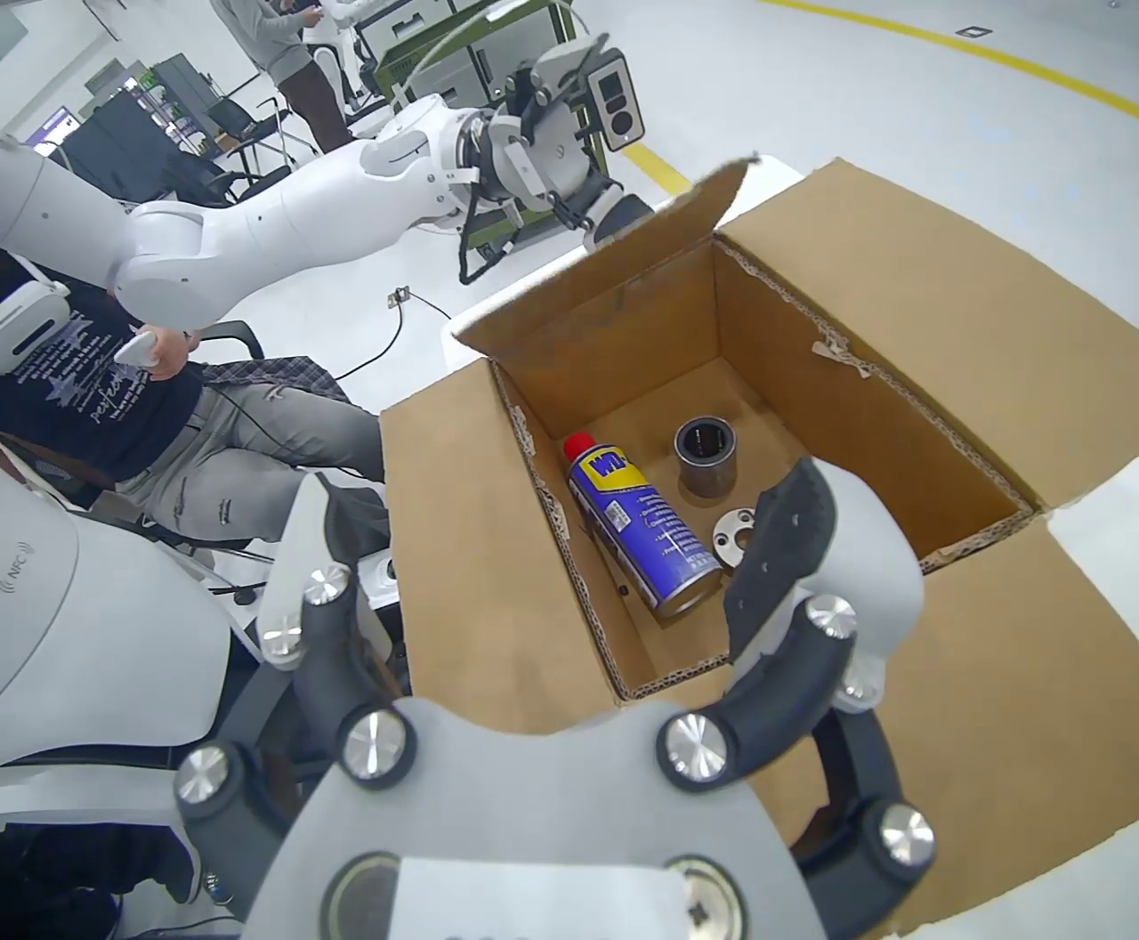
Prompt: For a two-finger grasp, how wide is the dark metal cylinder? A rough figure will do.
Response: around 0.05 m

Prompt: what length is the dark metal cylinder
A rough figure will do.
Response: around 0.08 m

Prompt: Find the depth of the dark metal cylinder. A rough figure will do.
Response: around 0.39 m

